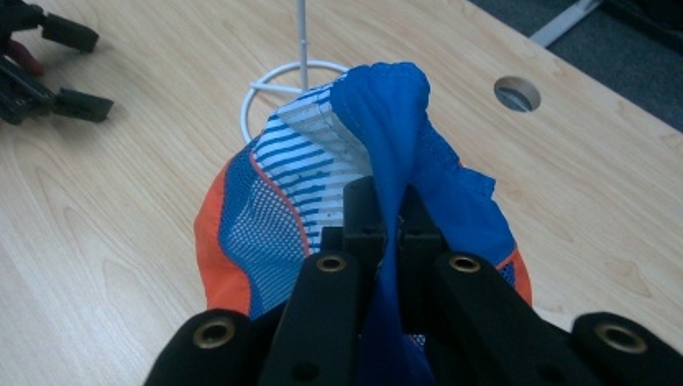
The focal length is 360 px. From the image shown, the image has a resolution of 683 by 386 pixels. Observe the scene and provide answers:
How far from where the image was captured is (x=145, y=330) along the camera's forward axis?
0.806ft

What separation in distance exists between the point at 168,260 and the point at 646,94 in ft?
5.09

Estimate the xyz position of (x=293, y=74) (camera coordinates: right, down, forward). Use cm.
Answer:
(-4.9, -12.0, 36.2)

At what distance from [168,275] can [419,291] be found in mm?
238

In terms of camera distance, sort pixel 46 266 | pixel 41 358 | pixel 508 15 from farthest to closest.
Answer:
pixel 508 15 > pixel 46 266 > pixel 41 358

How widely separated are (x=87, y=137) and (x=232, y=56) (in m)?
0.15

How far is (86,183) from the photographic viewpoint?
29.3 cm

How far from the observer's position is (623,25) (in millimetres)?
1374

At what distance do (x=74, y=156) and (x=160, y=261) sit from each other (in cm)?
12.9

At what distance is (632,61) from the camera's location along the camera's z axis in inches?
50.51

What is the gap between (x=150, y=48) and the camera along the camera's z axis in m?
0.37

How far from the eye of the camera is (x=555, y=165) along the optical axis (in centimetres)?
33.4

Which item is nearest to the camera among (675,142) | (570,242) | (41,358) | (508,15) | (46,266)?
(41,358)

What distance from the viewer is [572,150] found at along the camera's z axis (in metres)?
0.34

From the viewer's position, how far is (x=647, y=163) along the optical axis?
1.123 feet

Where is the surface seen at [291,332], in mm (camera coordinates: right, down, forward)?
(-8, 21, 55)

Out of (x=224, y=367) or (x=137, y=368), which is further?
(x=137, y=368)

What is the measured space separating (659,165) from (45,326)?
533mm

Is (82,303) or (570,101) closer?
(82,303)

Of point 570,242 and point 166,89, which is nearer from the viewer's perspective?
point 570,242

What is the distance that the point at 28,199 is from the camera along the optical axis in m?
0.28

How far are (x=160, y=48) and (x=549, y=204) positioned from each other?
0.41 meters

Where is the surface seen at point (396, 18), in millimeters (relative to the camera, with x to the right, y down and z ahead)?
(64, -203, 414)
